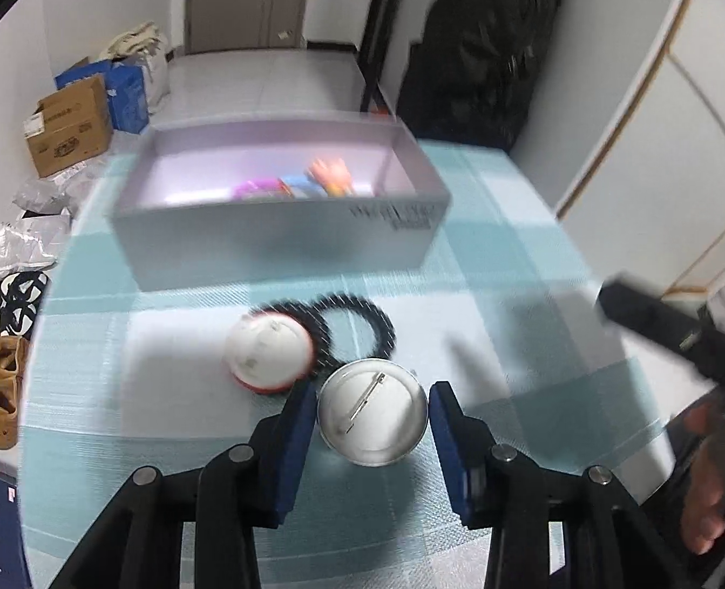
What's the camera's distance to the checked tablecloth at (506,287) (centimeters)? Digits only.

22.6

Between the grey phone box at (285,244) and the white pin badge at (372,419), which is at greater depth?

grey phone box

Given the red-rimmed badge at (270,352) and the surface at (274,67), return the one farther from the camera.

surface at (274,67)

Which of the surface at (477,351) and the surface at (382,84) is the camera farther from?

surface at (382,84)

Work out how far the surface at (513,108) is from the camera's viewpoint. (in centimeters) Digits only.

41.3

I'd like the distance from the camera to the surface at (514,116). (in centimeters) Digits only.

42.6

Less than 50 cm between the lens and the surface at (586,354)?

yes

